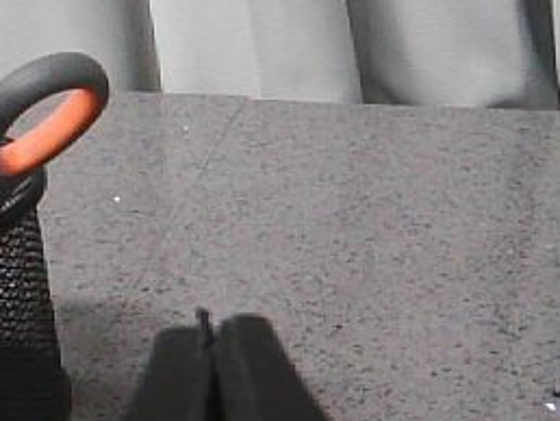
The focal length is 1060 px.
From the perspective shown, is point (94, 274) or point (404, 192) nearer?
point (94, 274)

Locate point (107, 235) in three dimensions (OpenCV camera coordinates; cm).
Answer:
(-8.4, 1.2, 51.8)

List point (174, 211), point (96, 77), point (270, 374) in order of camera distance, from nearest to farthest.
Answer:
point (270, 374), point (96, 77), point (174, 211)

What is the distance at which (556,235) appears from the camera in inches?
19.66

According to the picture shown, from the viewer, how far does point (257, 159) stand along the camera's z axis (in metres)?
0.58

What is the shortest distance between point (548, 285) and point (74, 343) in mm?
201

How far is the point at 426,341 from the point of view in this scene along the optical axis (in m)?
0.43

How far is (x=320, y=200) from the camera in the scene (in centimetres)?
53.9

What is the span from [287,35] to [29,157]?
341mm

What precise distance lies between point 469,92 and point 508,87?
24 millimetres

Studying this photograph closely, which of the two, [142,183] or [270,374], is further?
[142,183]

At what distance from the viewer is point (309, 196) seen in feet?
1.78

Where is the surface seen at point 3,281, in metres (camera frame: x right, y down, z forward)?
(-0.091, 0.023, 0.347)

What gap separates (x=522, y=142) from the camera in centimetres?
58.2

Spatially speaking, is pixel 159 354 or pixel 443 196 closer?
pixel 159 354

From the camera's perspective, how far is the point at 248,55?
2.136 ft

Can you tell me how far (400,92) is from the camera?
68.9 centimetres

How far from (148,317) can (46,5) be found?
0.30 metres

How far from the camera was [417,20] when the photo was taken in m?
0.66

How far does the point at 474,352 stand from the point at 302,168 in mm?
174

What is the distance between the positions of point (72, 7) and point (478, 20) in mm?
257

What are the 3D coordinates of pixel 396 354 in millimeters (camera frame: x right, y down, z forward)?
(45, 56, 427)

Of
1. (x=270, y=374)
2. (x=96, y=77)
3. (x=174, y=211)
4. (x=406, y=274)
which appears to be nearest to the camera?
(x=270, y=374)
